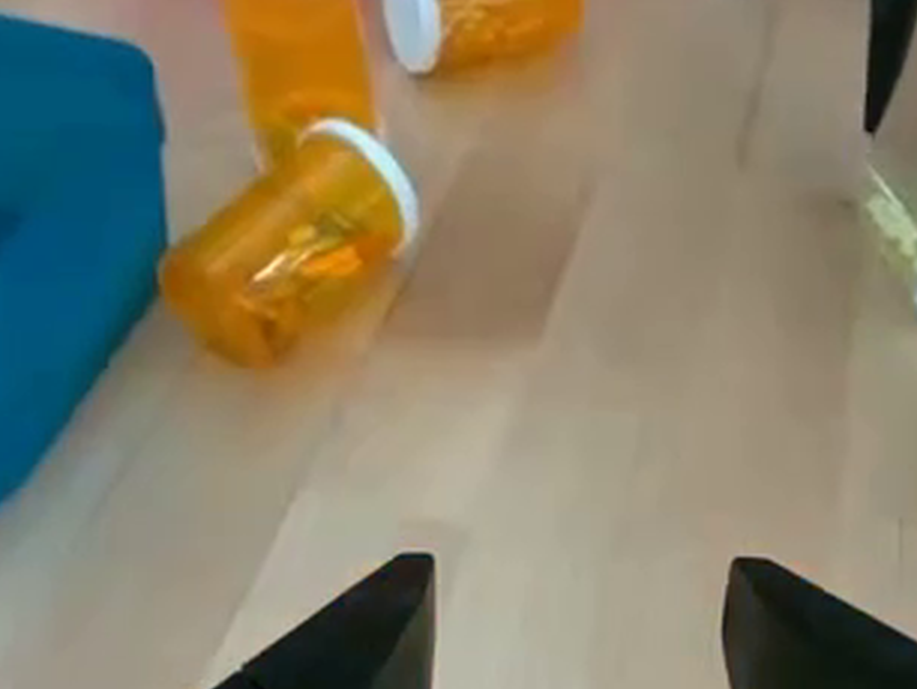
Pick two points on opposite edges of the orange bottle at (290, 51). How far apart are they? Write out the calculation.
Actual size: about 3.7 cm
Opposite edges: (240, 63), (359, 35)
Size in the image = sqrt((359 - 240)^2 + (63 - 35)^2) = 122 px
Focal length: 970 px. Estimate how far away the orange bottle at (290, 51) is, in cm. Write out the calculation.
Distance = focal length * actual size / size in the image = 970 * 3.7 / 122 = 29.4 cm
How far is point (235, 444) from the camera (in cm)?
27.0
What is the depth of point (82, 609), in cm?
23.8
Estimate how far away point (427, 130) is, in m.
0.36
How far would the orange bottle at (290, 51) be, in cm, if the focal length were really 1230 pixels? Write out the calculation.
Distance = focal length * actual size / size in the image = 1230 * 3.7 / 122 = 37.3 cm
